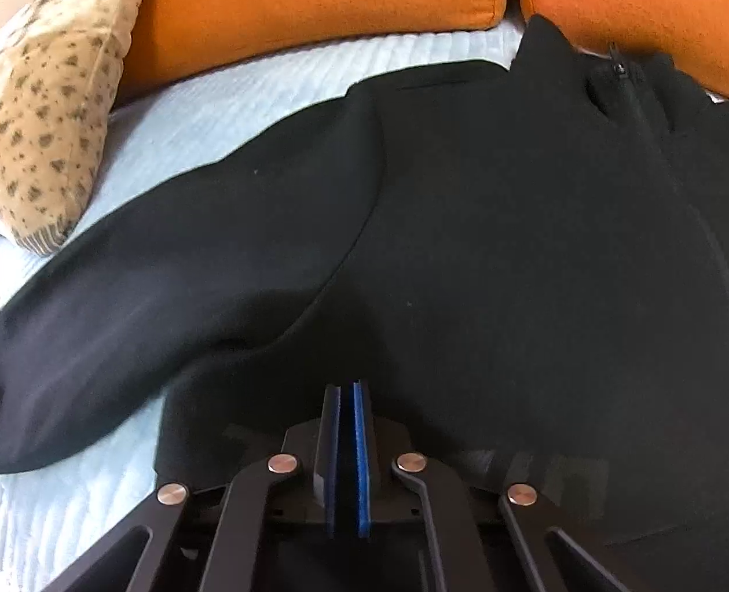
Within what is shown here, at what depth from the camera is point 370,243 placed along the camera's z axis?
5.74 inches

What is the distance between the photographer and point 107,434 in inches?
4.97

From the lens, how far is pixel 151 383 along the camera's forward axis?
12.6 centimetres

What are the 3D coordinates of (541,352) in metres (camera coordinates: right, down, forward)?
(0.060, 0.019, 0.111)

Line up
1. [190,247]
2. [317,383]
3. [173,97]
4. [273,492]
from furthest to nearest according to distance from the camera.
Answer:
[173,97] → [190,247] → [317,383] → [273,492]

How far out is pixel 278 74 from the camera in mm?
297

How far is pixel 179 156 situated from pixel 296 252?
182mm

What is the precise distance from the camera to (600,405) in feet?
0.315

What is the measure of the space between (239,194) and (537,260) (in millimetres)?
153

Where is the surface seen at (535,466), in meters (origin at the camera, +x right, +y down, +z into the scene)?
(0.053, 0.052, 0.092)

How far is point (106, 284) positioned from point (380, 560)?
195mm

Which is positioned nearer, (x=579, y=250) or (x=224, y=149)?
(x=579, y=250)

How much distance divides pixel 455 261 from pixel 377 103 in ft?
0.451

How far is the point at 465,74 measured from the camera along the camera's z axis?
220mm

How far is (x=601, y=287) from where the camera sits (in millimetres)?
118

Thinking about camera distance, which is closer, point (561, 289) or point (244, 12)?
point (561, 289)

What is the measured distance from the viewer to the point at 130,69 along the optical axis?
1.075ft

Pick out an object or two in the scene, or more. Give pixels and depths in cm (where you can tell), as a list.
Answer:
- blanket (245,91): 29.1 cm
- black zip-front jacket (552,276): 12.5 cm
- spotted cushion (54,91)
